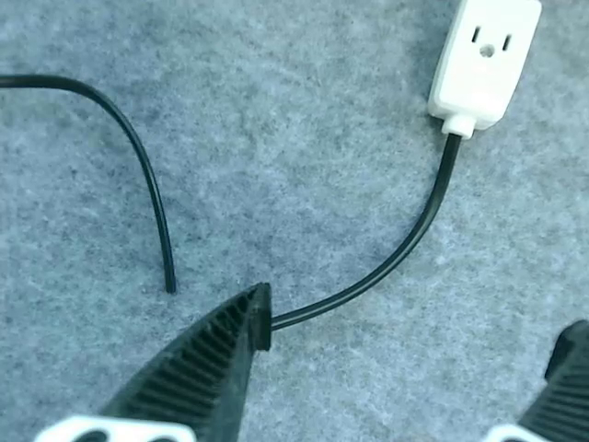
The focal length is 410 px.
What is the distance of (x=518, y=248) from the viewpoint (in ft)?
0.554

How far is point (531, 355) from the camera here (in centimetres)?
16.2

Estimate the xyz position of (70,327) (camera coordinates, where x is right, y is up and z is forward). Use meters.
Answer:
(-0.085, -0.038, 0.151)

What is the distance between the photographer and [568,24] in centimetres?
18.9

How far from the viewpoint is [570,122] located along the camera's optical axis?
0.181 metres

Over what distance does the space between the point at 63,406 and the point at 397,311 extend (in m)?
0.125

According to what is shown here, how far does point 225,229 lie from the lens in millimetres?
162

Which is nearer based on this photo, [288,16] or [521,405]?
[521,405]

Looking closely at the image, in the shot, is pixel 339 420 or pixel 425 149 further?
pixel 425 149

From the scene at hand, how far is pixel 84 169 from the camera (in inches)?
6.40

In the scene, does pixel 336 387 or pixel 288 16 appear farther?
pixel 288 16

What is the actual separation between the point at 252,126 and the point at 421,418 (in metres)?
0.131

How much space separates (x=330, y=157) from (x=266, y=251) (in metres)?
0.047

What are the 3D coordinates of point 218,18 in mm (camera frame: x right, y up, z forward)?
(-38, 87, 180)

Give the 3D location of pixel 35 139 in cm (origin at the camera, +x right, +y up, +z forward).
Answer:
(-10.6, 3.2, 16.3)

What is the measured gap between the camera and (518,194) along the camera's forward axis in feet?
0.568

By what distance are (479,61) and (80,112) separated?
0.156m

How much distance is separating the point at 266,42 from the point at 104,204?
0.311 feet

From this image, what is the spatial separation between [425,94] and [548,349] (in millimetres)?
114

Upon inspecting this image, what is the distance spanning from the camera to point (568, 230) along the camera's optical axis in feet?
0.563

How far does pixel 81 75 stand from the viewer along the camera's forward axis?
0.170m
